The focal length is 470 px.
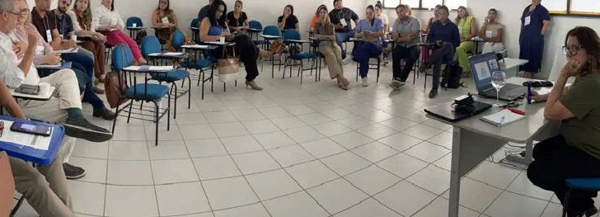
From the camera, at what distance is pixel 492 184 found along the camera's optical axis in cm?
342

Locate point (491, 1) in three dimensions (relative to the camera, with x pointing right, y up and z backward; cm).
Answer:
(350, 197, -866)

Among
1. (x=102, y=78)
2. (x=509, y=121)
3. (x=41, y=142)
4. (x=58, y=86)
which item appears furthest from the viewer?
(x=102, y=78)

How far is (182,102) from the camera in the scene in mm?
5594

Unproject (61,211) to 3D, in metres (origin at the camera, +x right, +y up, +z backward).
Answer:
(-1.06, -0.45, -2.06)

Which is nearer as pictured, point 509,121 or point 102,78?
point 509,121

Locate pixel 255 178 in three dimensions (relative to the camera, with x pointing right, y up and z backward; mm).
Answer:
(-319, -495, -3358)

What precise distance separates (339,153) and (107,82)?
7.78 feet

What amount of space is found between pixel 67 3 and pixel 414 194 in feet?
14.8

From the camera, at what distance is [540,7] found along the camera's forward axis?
7.64 m

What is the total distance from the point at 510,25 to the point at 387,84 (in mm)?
2822

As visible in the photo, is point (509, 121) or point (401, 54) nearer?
point (509, 121)

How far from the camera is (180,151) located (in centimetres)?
387

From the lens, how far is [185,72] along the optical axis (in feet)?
16.6

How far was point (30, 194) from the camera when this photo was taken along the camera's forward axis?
2.02 meters

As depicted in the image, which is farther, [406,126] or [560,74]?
[406,126]

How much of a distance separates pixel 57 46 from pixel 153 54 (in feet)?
3.19

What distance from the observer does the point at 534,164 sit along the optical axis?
2718mm

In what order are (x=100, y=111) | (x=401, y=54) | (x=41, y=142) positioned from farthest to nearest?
(x=401, y=54), (x=100, y=111), (x=41, y=142)

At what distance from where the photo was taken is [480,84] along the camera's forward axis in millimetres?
3074

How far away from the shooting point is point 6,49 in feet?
9.48

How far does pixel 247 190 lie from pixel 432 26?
17.0 feet

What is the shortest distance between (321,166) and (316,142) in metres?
0.63
